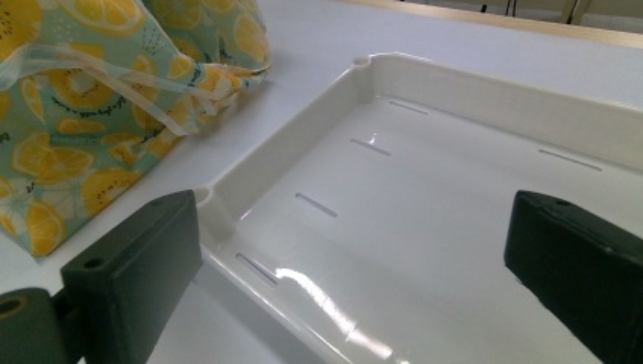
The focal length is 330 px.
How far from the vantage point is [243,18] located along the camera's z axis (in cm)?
28.6

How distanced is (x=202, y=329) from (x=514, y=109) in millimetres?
237

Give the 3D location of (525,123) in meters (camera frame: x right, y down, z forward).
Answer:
(0.139, -0.039, 0.222)

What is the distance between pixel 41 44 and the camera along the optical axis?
0.582 feet

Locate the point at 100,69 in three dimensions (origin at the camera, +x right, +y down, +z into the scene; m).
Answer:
(-0.132, -0.067, 0.196)

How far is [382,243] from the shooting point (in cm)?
19.0

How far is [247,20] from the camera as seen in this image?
288mm

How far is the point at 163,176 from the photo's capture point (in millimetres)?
259

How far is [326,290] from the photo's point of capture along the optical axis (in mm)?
176

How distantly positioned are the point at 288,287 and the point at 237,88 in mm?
173

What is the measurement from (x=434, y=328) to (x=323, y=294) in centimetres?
5.7

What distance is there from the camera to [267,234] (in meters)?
0.206

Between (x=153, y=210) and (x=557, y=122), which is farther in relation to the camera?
(x=557, y=122)

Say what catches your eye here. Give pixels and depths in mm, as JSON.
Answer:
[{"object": "bare tray", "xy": [423, 197], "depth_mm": 206}]

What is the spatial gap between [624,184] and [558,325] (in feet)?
0.339

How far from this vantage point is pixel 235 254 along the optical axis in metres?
0.199

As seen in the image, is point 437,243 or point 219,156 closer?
point 437,243

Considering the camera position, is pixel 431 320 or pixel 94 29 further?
pixel 94 29
